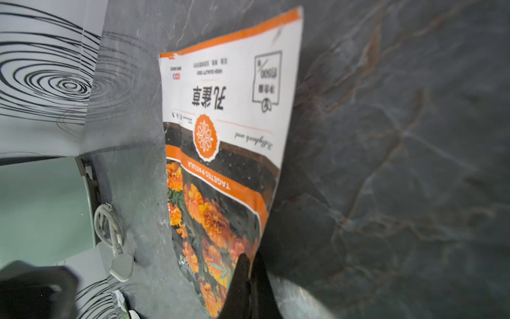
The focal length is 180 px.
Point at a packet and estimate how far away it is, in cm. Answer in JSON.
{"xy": [229, 79], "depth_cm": 8.2}
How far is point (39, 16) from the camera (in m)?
0.22
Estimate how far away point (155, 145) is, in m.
0.17
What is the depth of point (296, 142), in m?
0.07
